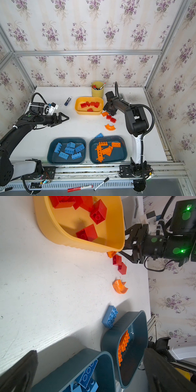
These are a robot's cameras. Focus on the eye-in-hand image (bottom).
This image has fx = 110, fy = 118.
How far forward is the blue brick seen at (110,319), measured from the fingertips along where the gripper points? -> approx. 21.6 centimetres
